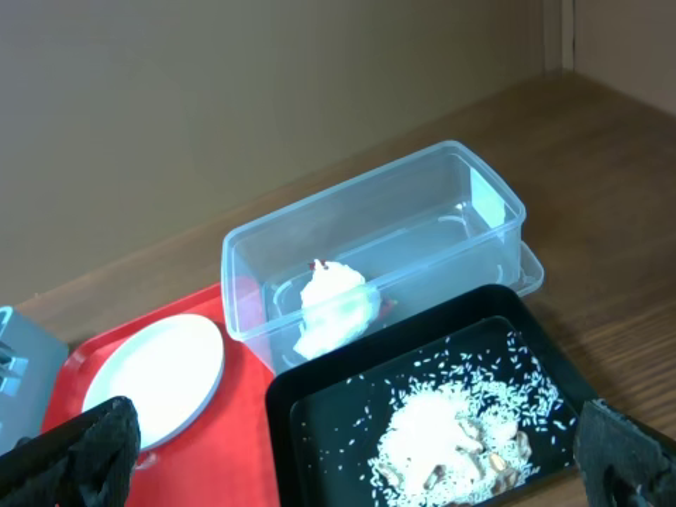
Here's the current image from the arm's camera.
Distance of the spot at column 240, row 176 from the lens in m? Number only. 0.796
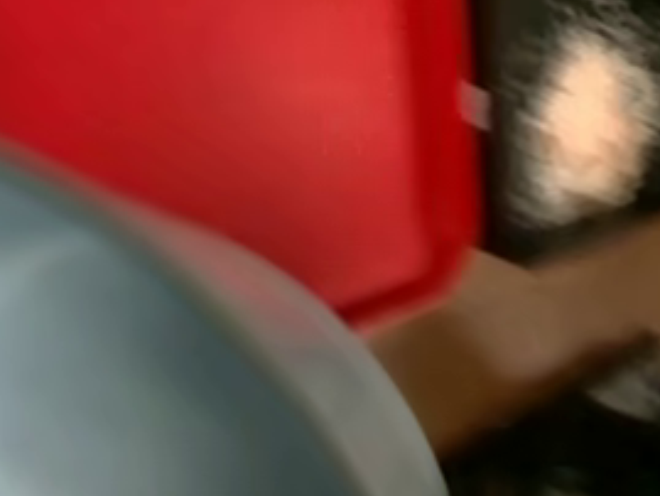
Distance of the spot at column 381, row 72 from the lens in m? Number only. 0.422
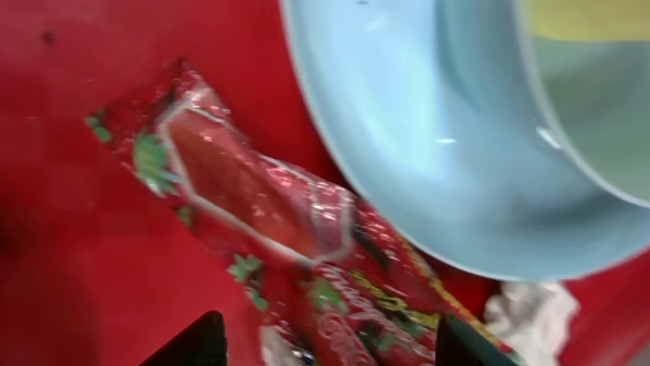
Distance of the spot at column 189, row 307 from the lens in m? Number only. 0.128
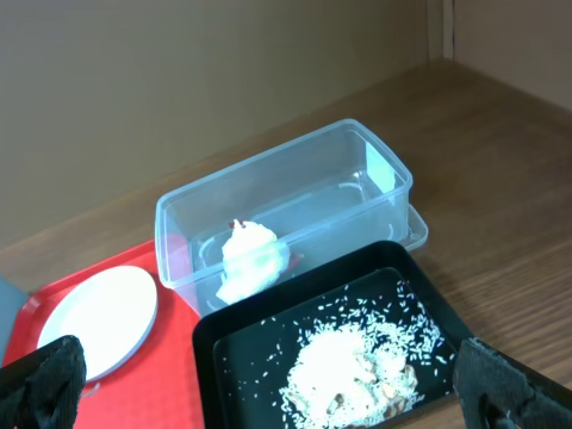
Distance of the spot at column 141, row 330 from the lens in m? Number only. 0.501
